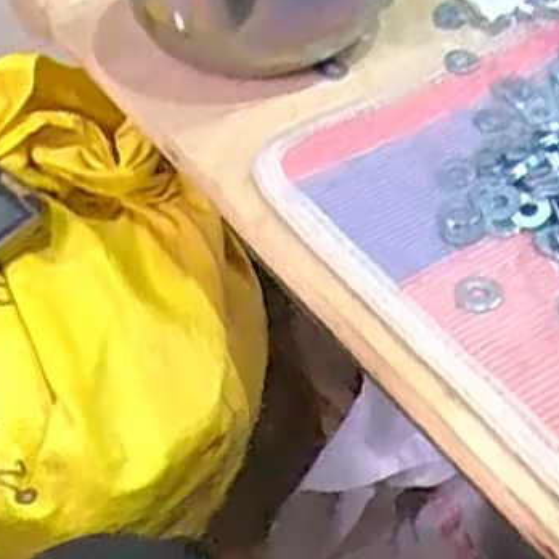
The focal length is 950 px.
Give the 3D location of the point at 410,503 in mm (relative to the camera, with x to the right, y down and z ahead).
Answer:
(88, 151, 639)

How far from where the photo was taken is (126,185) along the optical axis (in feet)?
1.90

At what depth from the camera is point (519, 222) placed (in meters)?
0.43

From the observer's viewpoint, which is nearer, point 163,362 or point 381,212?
point 381,212

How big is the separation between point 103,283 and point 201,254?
0.221 feet

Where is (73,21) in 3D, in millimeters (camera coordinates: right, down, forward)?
(-137, -171, 627)

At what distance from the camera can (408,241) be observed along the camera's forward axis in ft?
1.39

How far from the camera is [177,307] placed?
0.52 metres

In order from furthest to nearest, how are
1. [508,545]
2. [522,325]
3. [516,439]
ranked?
[508,545], [522,325], [516,439]

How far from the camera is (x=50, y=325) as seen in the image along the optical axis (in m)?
0.52

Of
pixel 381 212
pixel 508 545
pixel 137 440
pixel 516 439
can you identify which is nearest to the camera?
pixel 516 439

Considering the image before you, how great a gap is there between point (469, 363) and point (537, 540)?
0.07 meters

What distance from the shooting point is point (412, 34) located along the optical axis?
1.855 ft

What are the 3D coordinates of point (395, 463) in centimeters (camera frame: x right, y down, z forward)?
(6.4, 10.2, 52.4)

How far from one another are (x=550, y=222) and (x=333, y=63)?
0.574 ft

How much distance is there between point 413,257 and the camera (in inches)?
16.40

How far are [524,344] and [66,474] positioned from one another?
0.751 ft

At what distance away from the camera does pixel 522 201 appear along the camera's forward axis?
0.43 meters

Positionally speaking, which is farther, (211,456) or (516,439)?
(211,456)

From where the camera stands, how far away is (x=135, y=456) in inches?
18.92

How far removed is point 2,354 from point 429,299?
0.792 ft

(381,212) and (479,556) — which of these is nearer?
(381,212)

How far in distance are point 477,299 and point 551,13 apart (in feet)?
0.78
